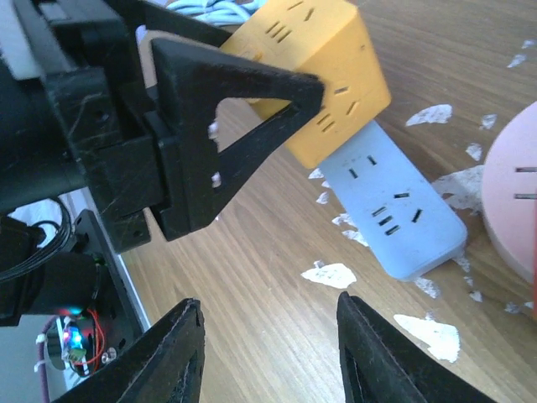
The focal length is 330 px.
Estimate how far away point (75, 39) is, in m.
0.097
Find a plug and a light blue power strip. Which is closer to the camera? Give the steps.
Plug: at (314, 37), depth ≈ 13.6 cm
Light blue power strip: at (413, 231), depth ≈ 16.5 cm
Compare the depths: 13.6 < 16.5
Closer to the camera: plug
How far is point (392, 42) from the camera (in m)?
0.236
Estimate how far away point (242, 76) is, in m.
0.106
